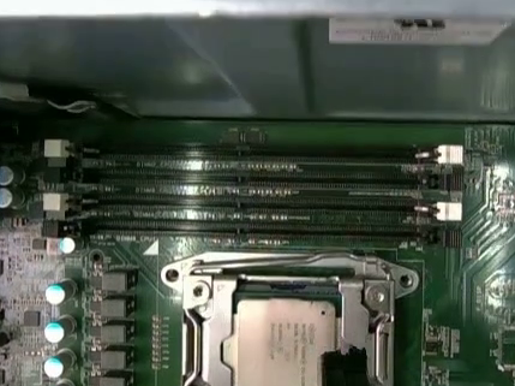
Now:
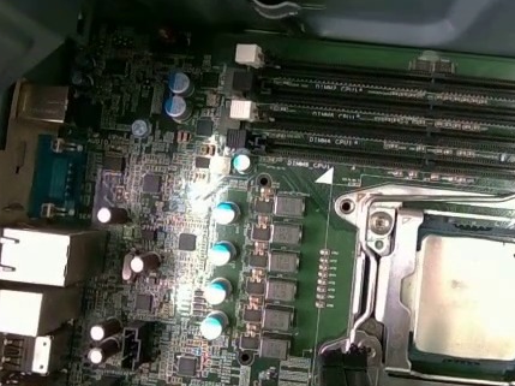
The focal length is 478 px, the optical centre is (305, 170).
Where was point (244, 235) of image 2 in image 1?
[83, 307]
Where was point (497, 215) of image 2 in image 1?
[309, 274]
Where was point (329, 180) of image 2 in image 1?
[156, 252]
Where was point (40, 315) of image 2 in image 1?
out of view
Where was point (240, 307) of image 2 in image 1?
[85, 374]
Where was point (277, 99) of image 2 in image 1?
[102, 179]
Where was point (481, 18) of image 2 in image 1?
[258, 103]
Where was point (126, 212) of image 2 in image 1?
out of view
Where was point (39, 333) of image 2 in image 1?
out of view
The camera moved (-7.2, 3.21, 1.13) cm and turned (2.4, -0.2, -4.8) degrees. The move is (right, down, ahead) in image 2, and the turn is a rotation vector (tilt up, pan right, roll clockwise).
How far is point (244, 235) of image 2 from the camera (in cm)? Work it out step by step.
Match in image 1: (83, 307)
Lens distortion: small
Corrected for the turn = (83, 307) rotated by (-2.4, 0.2, 4.8) degrees = (71, 309)
Parallax in x = 71 - 244 = -173 px
Pixels from centre = 71 - 305 = -234 px
Depth = (focal length · move right - pixels from centre · move ahead) / parallax = (478 · (-7.2) - (-234) · 1.13) / (-173) = (-3441.6 - (-264.42)) / (-173) = -3177.18 / (-173) = 18.4 cm
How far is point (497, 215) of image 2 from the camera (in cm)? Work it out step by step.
Match in image 1: (309, 274)
Lens distortion: small
Corrected for the turn = (309, 274) rotated by (-2.4, 0.2, 4.8) degrees = (301, 295)
Parallax in x = 301 - 497 = -196 px
Pixels from centre = 301 - 305 = -4 px
Depth = (focal length · move right - pixels from centre · move ahead) / parallax = (478 · (-7.2) - (-4) · 1.13) / (-196) = (-3441.6 - (-4.52)) / (-196) = -3437.08 / (-196) = 17.5 cm
